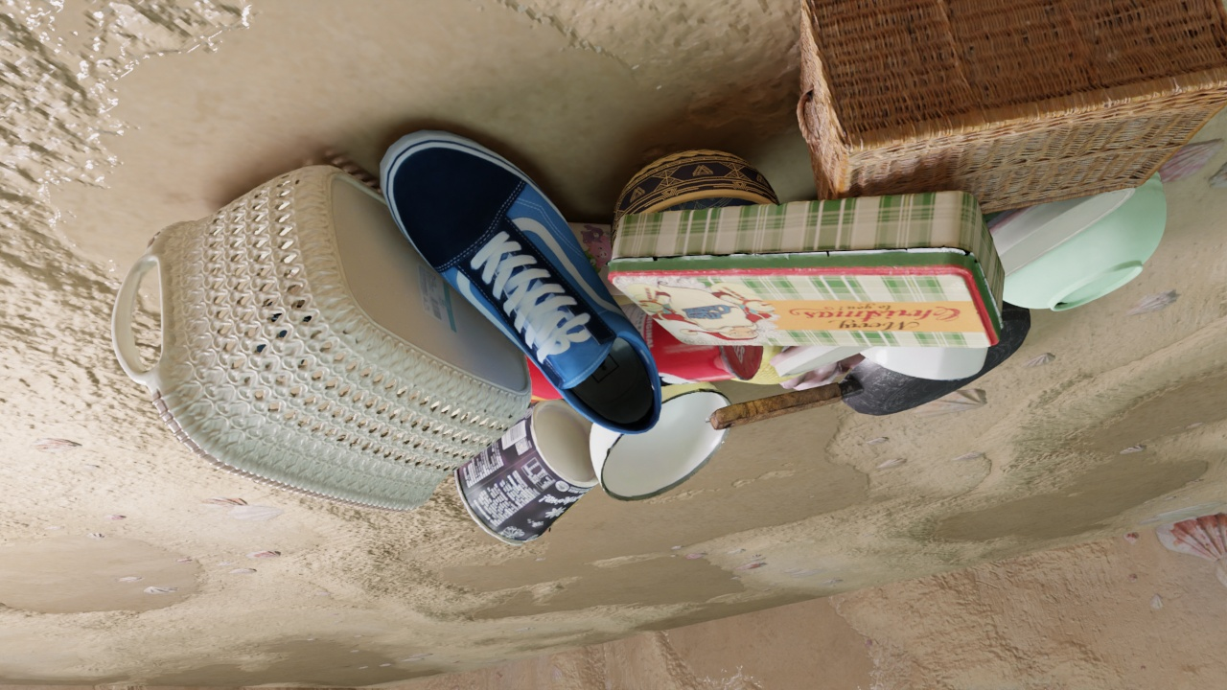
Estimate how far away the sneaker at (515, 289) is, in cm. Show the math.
Edge pixels: (387, 150), (659, 418)
True size parallel to the image plane ≈ 23.7 cm
Size in the image = √((659 - 387)² + (418 - 150)²) = 382 px
Focal length ≈ 880 px
Distance = focal length × true size / size in the image = 880 × 23.7 / 382 = 54.6 cm
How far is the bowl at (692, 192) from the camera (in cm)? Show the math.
Edge pixels: (612, 228), (774, 191)
True size parallel to the image plane ≈ 11.0 cm
Size in the image = √((774 - 612)² + (228 - 191)²) = 166 px
Distance = focal length × true size / size in the image = 880 × 11.0 / 166 = 58.3 cm
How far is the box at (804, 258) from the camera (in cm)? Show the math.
Edge pixels: (607, 268), (1001, 268)
True size parallel to the image plane ≈ 22.6 cm
Size in the image = 1001 - 607 = 394 px
Distance = focal length × true size / size in the image = 880 × 22.6 / 394 = 50.5 cm
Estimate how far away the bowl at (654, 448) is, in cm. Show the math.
Edge pixels: (590, 454), (730, 402)
True size parallel to the image plane ≈ 15.2 cm
Size in the image = √((730 - 590)² + (454 - 402)²) = 149 px
Distance = focal length × true size / size in the image = 880 × 15.2 / 149 = 89.8 cm
